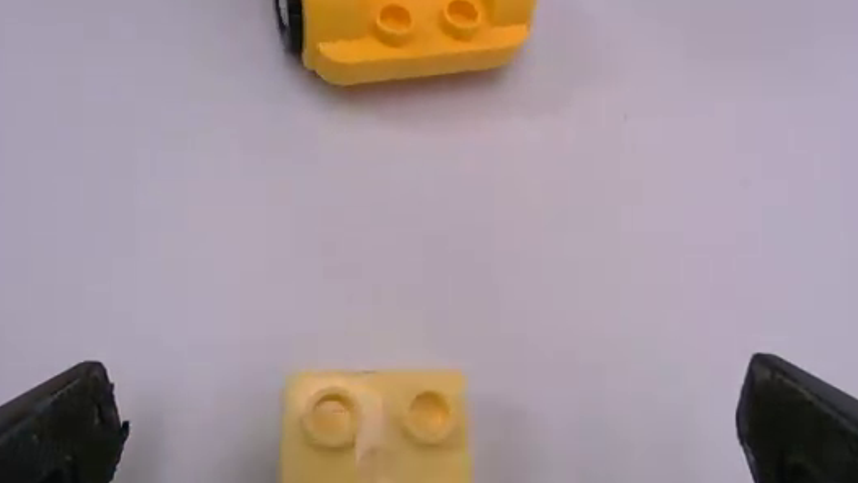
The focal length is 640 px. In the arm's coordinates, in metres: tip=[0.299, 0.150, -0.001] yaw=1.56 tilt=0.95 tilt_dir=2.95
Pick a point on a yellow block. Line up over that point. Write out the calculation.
Yellow block: at (377, 472)
Where the gripper would land: (404, 409)
Gap right in the image ~ -0.005 m
Gap up in the image ~ -0.010 m
Image right, in the arm's axes = (cos(yaw), sin(yaw)) = (cos(1.56), sin(1.56)) = (0.011, 1.000)
Image up, in the arm's axes = (-sin(yaw), cos(yaw)) = (-1.000, 0.011)
Move = gap right * image right + gap up * image up = -0.005 * (0.011, 1.000) + (-0.010) * (-1.000, 0.011) = (0.010, -0.005) m
Target = tip + move = (0.299, 0.150) + (0.010, -0.005) = (0.309, 0.145) m
Distance to move = sqrt(0.010**2 + (-0.005)**2) = 0.011 m
Lined up before moving (within 0.02 m)? 0.011 < 0.02, so yes
